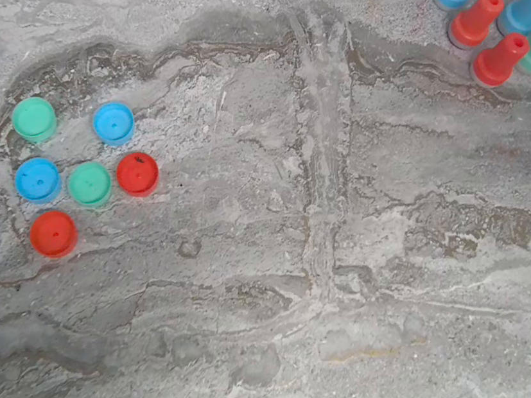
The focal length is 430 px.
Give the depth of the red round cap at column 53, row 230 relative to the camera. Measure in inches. ~10 in
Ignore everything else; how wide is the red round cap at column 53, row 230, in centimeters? ~3 cm
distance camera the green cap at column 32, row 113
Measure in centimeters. ~28 cm
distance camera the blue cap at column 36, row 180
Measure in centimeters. ~27 cm
